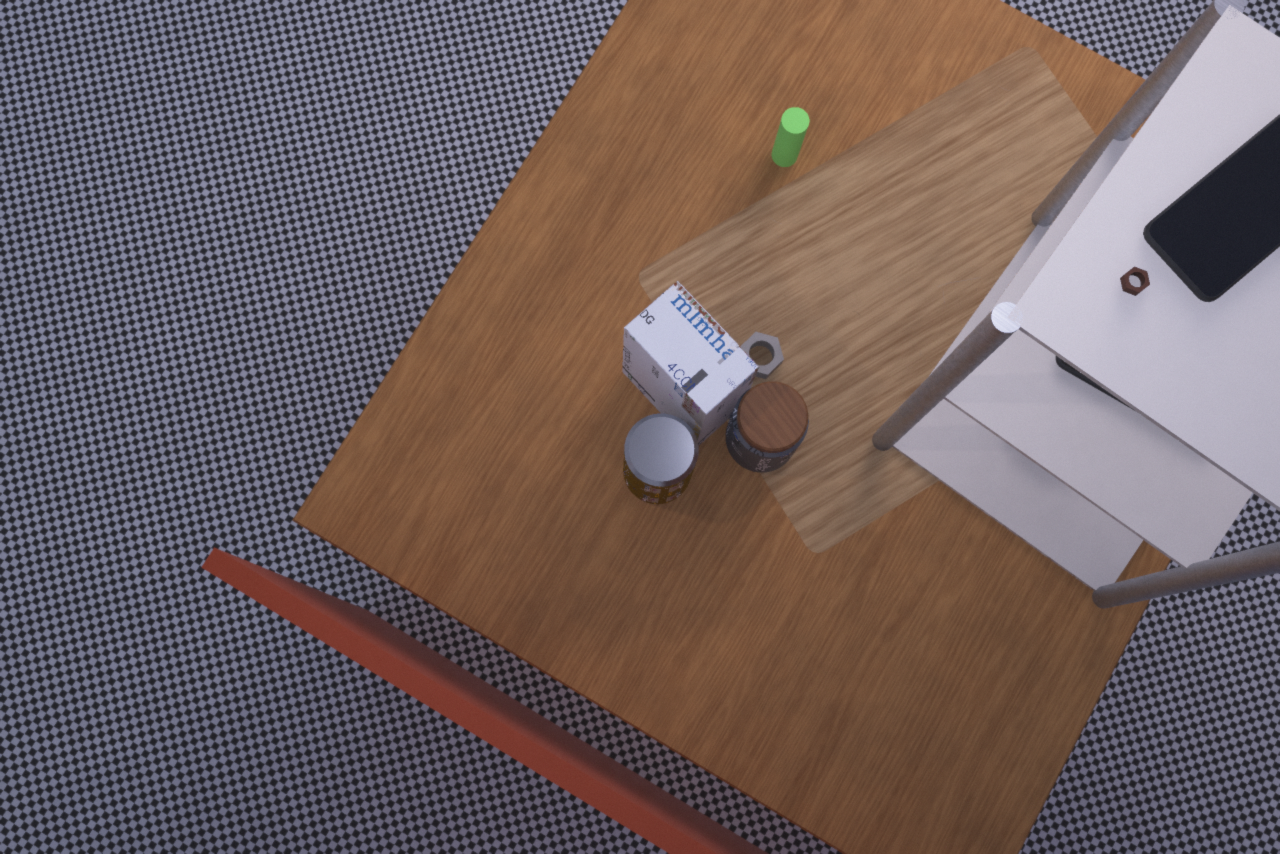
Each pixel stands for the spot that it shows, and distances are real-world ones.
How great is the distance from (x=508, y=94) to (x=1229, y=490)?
1.348 metres

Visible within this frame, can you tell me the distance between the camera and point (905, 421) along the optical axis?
1281 millimetres

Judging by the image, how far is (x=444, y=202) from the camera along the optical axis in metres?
2.171

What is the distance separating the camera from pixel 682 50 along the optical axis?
1492 millimetres

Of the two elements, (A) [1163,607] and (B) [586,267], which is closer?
(B) [586,267]

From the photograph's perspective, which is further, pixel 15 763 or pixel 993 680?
pixel 15 763

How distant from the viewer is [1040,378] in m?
1.197

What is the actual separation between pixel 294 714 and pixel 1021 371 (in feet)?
4.037

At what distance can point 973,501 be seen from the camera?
1402 millimetres

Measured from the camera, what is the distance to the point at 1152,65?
2.236 m

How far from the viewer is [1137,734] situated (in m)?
2.043

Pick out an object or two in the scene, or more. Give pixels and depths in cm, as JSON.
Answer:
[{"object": "box", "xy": [686, 362], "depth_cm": 125.5}, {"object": "cylinder", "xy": [790, 136], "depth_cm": 139.3}]

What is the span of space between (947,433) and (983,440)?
0.036 m

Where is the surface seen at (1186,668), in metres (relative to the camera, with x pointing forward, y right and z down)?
(2.062, 0.774, 0.342)

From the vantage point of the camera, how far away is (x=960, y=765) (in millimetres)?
1361

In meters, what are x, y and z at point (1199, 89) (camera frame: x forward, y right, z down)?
(1.008, 0.388, -0.234)

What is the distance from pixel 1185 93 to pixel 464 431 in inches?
28.37

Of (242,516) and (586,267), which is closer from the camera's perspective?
(586,267)
